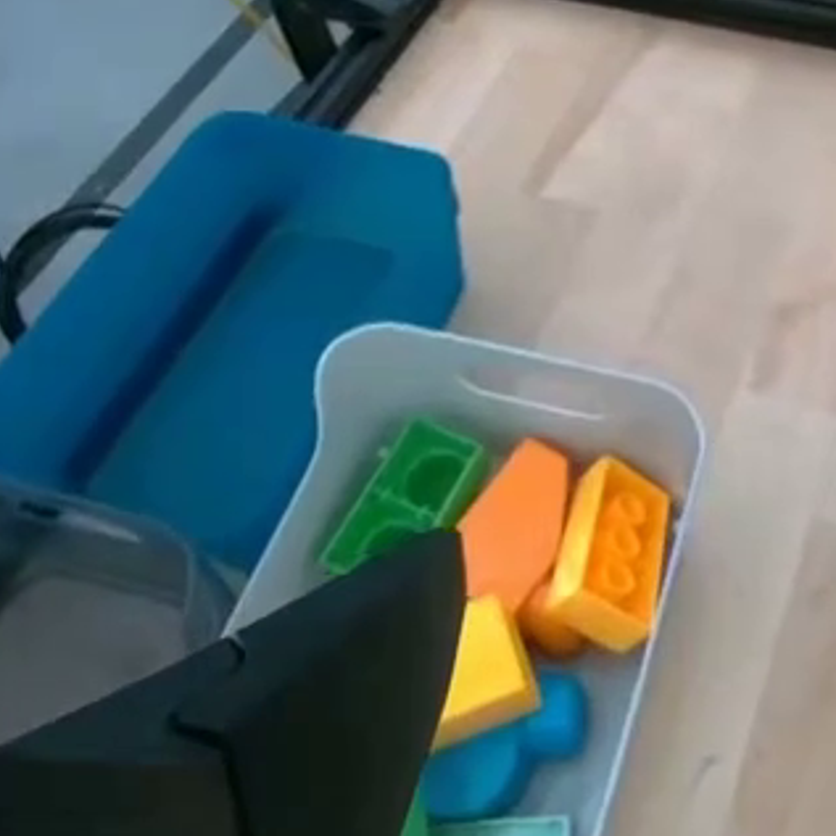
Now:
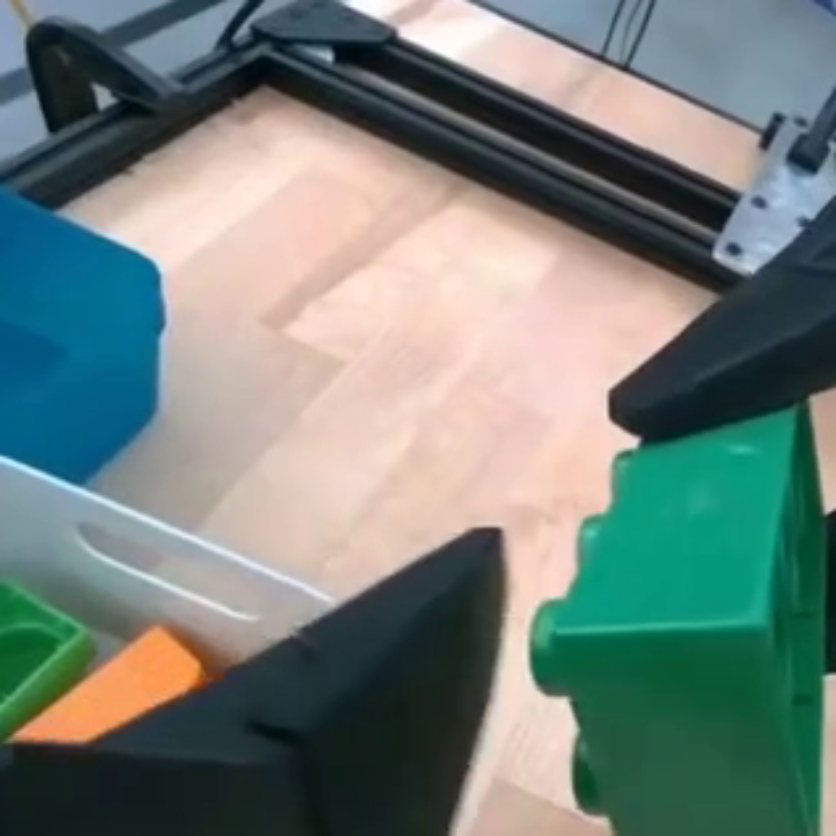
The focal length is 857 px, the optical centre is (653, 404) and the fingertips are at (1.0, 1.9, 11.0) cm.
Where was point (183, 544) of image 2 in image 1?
[546, 366]
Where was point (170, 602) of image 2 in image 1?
[535, 417]
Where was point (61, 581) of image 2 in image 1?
[456, 414]
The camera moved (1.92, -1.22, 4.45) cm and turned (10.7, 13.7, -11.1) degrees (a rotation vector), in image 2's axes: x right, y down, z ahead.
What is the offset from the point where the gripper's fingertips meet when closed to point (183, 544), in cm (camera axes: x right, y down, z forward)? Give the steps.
In image 1: (546, 366)
Lens distortion: small
Corrected for the turn = (546, 366) rotated by (-10.7, -13.7, 11.1) degrees = (320, 487)
Disparity in x = 320 - 183 = 137 px
Pixels from centre = 320 - 653 = -333 px
Depth = (focal length * move right - pixels from centre * move ahead) / disparity = (857 * 1.92 - (-333) * 4.45) / 137 = (1645.44 - (-1481.85)) / 137 = 3127.29 / 137 = 22.8 cm
Right of the camera = (x - centre x) * depth / focal length = (183 - 653) * 22.8 / 857 = -12.5 cm
Down from the camera = (y - centre y) * depth / focal length = (544 - 404) * 22.8 / 857 = 3.7 cm
Offset = (right, down, depth) - fingertips = (-12.5, 3.7, 22.8) - (1.0, 1.9, 11.0) = (-13.5, 1.8, 11.8) cm
Between the fingers? no
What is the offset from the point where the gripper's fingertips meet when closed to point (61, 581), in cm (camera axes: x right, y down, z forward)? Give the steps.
In image 1: (456, 414)
Lens distortion: small
Corrected for the turn = (456, 414) rotated by (-10.7, -13.7, 11.1) degrees = (204, 520)
Disparity in x = 204 - 61 = 143 px
Pixels from centre = 204 - 653 = -449 px
Depth = (focal length * move right - pixels from centre * move ahead) / disparity = (857 * 1.92 - (-449) * 4.45) / 143 = (1645.44 - (-1998.05)) / 143 = 3643.49 / 143 = 25.5 cm
Right of the camera: about -17.8 cm
Down from the camera: about 5.4 cm
Offset = (right, down, depth) - fingertips = (-17.8, 5.4, 25.5) - (1.0, 1.9, 11.0) = (-18.8, 3.5, 14.5) cm
Between the fingers? no
